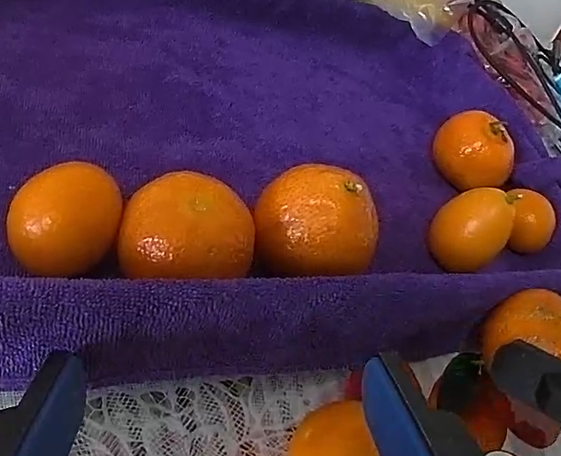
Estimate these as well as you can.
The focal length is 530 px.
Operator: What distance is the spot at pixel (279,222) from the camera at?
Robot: About 16.5 centimeters.
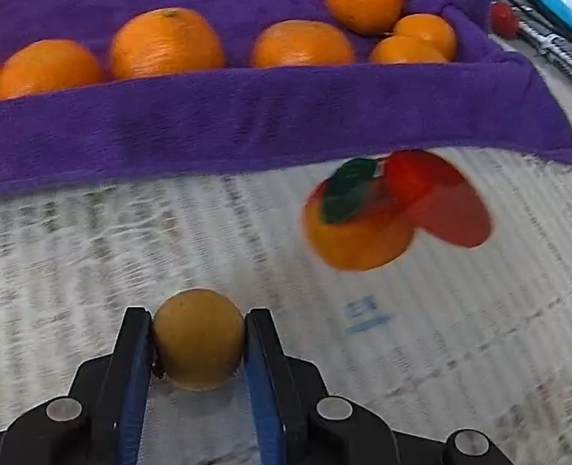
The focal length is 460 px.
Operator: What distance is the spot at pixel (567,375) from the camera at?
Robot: About 14.1 centimeters.
